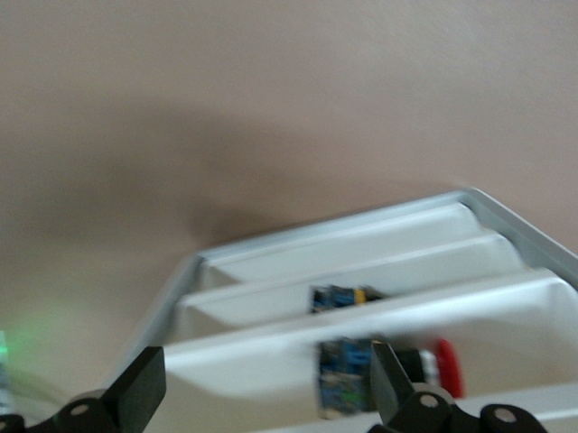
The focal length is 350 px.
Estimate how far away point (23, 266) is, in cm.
39.1
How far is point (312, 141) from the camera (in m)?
0.313
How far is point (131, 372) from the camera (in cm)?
12.5
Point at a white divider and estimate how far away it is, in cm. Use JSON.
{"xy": [239, 306], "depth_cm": 28.0}
